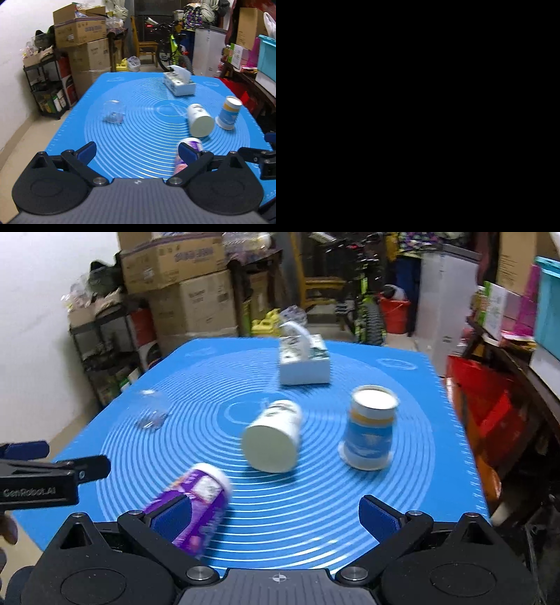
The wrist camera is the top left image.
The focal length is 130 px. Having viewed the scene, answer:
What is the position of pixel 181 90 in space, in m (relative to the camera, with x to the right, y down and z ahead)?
(0.160, -0.081, 0.451)

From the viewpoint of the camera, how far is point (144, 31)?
2639mm

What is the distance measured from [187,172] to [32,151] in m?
1.165

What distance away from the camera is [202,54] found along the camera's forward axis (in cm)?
144.3

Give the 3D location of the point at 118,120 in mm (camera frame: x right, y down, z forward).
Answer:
(-55, 21, 355)

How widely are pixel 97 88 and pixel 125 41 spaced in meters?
1.598

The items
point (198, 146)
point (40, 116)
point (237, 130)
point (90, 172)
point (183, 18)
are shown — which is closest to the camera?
point (90, 172)

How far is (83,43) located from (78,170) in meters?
1.045

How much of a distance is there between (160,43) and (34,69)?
1.723m

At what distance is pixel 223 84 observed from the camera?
0.573m

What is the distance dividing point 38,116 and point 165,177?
4.649 feet

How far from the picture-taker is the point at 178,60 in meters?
1.031

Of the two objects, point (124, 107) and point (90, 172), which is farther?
point (124, 107)

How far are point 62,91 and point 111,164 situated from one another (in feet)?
3.638

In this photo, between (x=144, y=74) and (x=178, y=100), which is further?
(x=144, y=74)

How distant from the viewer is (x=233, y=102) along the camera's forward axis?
0.923 ft

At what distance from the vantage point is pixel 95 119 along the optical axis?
0.368m

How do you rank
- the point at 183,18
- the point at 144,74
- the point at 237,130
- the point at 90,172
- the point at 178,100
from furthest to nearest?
the point at 183,18
the point at 144,74
the point at 178,100
the point at 237,130
the point at 90,172

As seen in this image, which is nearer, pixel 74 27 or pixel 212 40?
pixel 74 27

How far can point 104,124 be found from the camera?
35.1cm

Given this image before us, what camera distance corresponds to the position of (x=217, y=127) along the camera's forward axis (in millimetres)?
327

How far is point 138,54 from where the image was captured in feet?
6.507

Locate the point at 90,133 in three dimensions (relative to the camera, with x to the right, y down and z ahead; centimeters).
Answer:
(-12.6, 5.5, 32.2)
